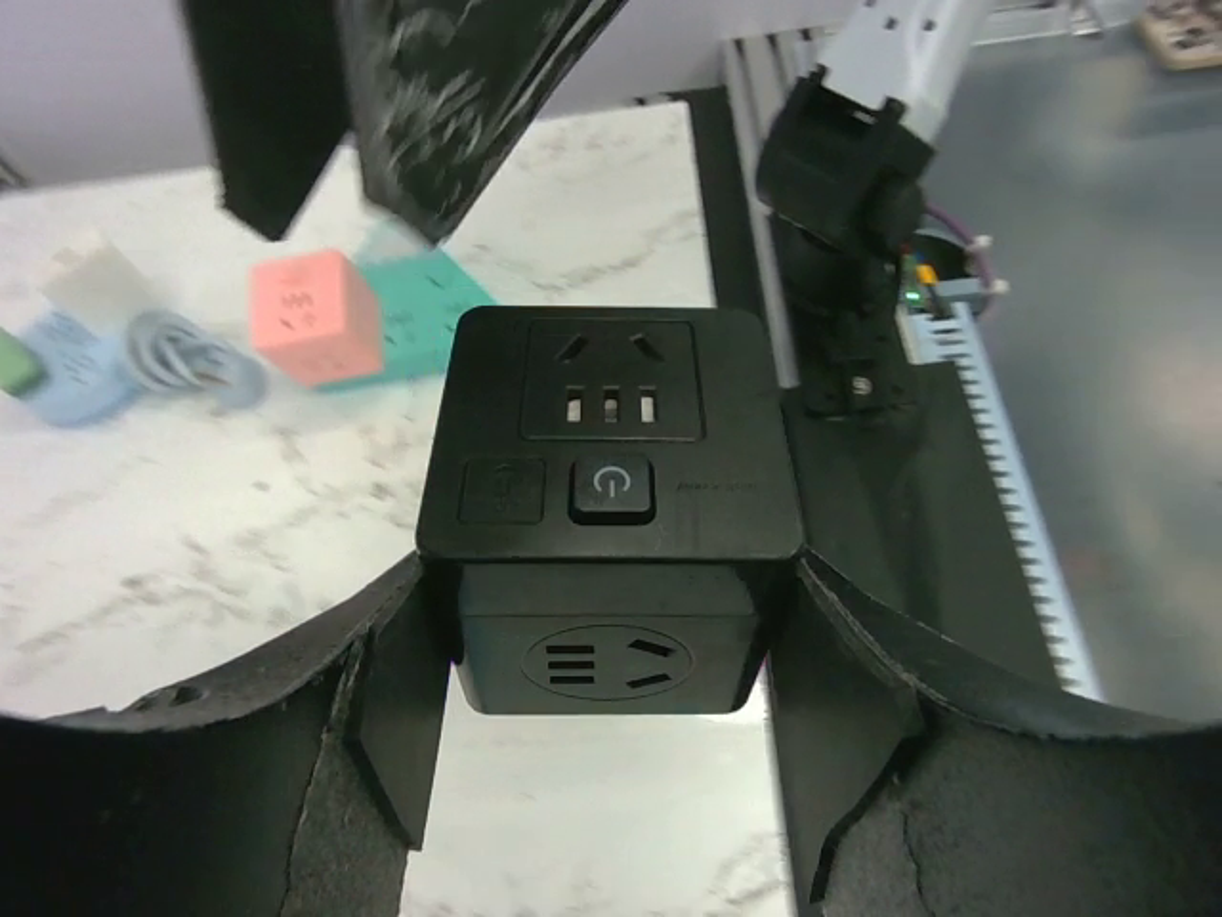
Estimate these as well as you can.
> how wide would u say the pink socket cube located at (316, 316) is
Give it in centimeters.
It measures about 8 cm.
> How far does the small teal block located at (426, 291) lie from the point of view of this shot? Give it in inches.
Around 20 in.
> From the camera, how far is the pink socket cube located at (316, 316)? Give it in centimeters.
I'd estimate 44 cm.
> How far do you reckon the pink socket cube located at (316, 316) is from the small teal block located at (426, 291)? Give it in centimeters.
Estimated: 9 cm.
